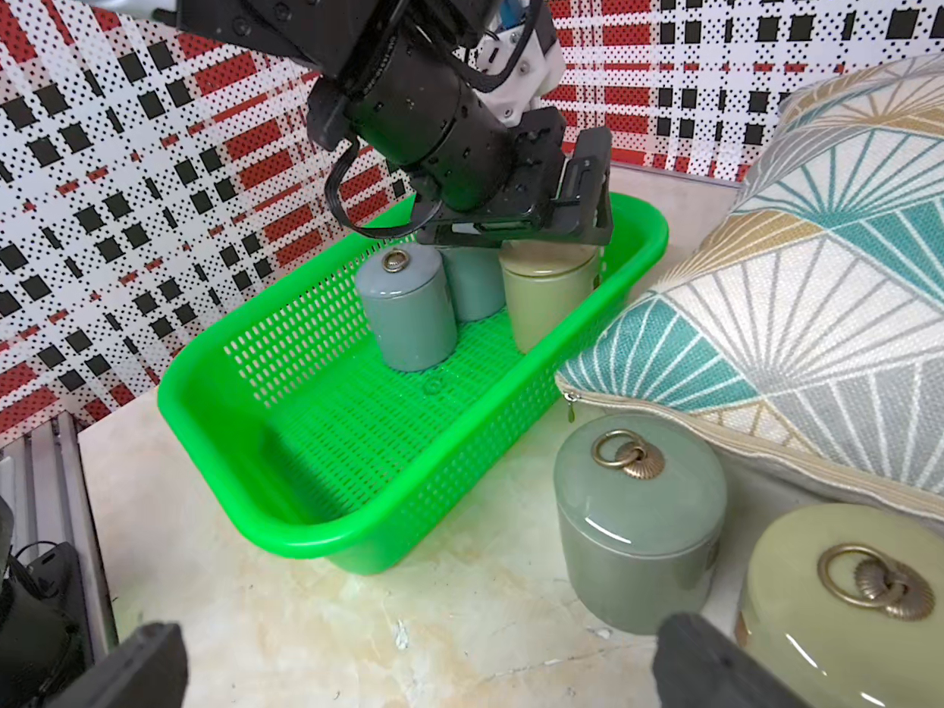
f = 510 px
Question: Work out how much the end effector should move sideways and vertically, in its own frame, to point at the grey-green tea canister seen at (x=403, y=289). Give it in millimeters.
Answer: It's 10 mm left and 45 mm down in the gripper's frame.

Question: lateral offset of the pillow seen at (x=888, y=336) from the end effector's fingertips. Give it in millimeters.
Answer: Maybe 200 mm right.

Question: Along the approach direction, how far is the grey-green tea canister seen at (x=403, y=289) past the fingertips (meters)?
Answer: Roughly 0.341 m.

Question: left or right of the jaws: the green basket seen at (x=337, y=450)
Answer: Left, judging by the image.

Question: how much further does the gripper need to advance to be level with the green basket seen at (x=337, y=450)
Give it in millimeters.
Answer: Approximately 296 mm.

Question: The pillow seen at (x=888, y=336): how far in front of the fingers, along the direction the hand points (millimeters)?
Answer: 136 mm.

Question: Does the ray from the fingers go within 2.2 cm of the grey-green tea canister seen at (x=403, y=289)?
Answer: no

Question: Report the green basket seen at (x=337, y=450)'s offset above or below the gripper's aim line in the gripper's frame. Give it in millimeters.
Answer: The TCP, moving up or down in gripper coordinates to center on the green basket seen at (x=337, y=450), needs to go 164 mm down.

